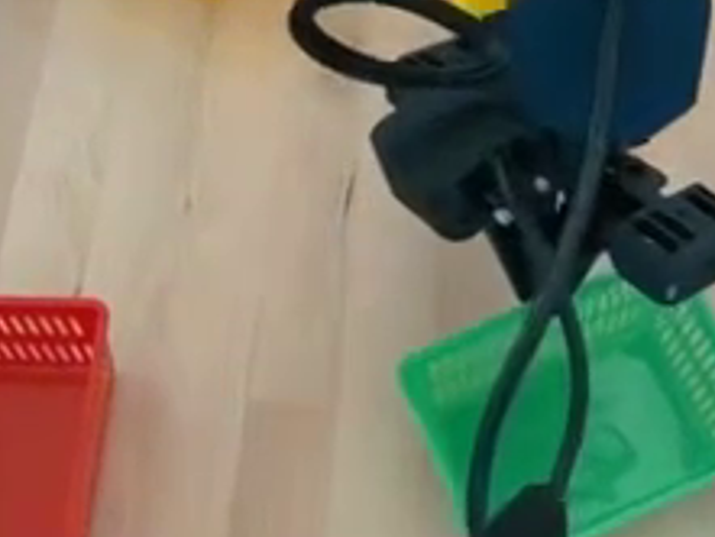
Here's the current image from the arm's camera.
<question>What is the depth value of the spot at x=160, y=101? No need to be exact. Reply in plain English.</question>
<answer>The distance between the lens and the spot at x=160, y=101 is 64 cm.</answer>
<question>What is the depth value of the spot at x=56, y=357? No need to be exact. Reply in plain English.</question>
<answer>The distance between the lens and the spot at x=56, y=357 is 55 cm.</answer>
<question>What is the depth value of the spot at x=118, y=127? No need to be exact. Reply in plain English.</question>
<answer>The distance between the lens and the spot at x=118, y=127 is 63 cm.</answer>
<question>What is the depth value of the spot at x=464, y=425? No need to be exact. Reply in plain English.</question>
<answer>The distance between the lens and the spot at x=464, y=425 is 52 cm.</answer>
